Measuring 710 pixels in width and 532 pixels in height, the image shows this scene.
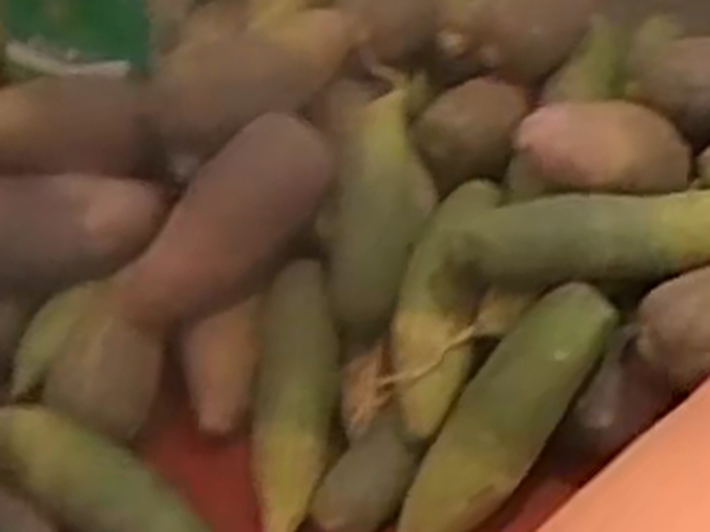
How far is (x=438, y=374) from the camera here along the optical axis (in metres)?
0.801

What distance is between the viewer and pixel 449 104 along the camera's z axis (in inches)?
36.52

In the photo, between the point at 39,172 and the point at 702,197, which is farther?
the point at 39,172

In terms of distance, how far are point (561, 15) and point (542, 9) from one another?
0.80 inches

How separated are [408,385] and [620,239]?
16.4 centimetres

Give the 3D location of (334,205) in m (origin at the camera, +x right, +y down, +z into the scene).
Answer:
(-0.015, -0.045, 0.914)

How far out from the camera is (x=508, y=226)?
0.787 meters

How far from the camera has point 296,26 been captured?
0.927m

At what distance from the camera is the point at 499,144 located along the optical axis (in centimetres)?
92.5

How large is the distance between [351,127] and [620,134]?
8.16 inches

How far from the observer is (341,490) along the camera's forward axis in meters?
0.805

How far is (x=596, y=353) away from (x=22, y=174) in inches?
17.54

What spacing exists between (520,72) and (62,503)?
0.465 metres

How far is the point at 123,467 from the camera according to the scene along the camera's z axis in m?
0.809

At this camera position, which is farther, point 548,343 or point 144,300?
point 144,300

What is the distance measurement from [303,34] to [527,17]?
170 mm

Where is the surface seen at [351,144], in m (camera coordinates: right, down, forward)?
(-0.002, -0.090, 0.911)

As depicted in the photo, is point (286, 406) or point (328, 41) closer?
point (286, 406)

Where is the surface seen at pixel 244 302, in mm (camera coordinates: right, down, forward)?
(-81, 27, 907)

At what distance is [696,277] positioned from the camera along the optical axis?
0.765 metres

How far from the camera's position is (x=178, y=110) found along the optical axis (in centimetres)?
88.9
